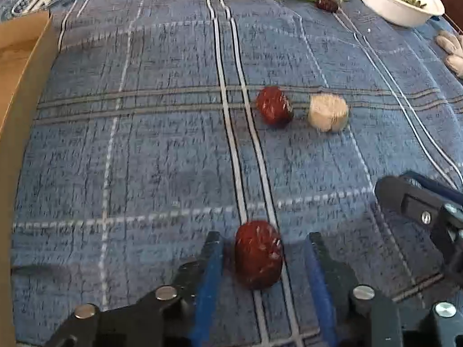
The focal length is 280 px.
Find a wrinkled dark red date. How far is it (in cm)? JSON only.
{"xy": [258, 242], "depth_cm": 11.7}
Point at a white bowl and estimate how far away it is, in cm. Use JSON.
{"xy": [395, 10], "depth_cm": 30.1}
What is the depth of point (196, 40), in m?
0.20
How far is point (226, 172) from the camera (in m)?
0.15
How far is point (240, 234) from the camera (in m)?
0.12
